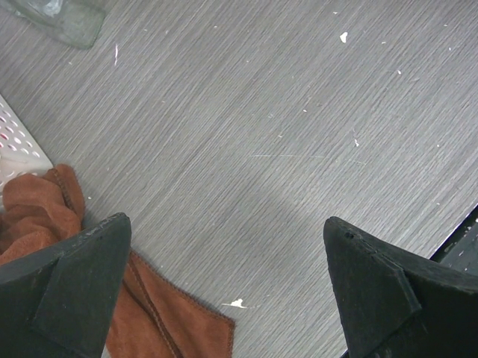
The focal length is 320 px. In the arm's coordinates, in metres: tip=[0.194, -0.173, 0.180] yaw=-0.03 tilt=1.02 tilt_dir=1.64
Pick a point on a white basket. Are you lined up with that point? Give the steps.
White basket: pixel (19, 158)
Going straight down, the gripper lands at: (257, 223)
Error right in the image ≈ -0.217 m
Error up in the image ≈ 0.061 m
Image right, in the arm's axes = (cos(yaw), sin(yaw)) = (cos(-0.03), sin(-0.03)) = (1.000, -0.030)
Image up, in the arm's axes = (-sin(yaw), cos(yaw)) = (0.030, 1.000)
Move = error right × image right + error up × image up = -0.217 × (1.000, -0.030) + 0.061 × (0.030, 1.000) = (-0.215, 0.068) m
Target = tip + move = (0.194, -0.173) + (-0.215, 0.068) = (-0.021, -0.105) m
Length of the move = √((-0.215)² + 0.068²) = 0.225 m
Lined up (within 0.02 m)? 0.225 ≥ 0.02, so no
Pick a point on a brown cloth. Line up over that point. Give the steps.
Brown cloth: pixel (164, 327)
Going straight down, the gripper lands at: (257, 223)
Error right in the image ≈ -0.087 m
Error up in the image ≈ -0.098 m
Image right, in the arm's axes = (cos(yaw), sin(yaw)) = (cos(-0.03), sin(-0.03)) = (1.000, -0.030)
Image up, in the arm's axes = (-sin(yaw), cos(yaw)) = (0.030, 1.000)
Move = error right × image right + error up × image up = -0.087 × (1.000, -0.030) + (-0.098) × (0.030, 1.000) = (-0.090, -0.095) m
Target = tip + move = (0.194, -0.173) + (-0.090, -0.095) = (0.104, -0.268) m
Length of the move = √((-0.090)² + (-0.095)²) = 0.131 m
Lined up before the move (within 0.02 m)? 0.131 ≥ 0.02, so no
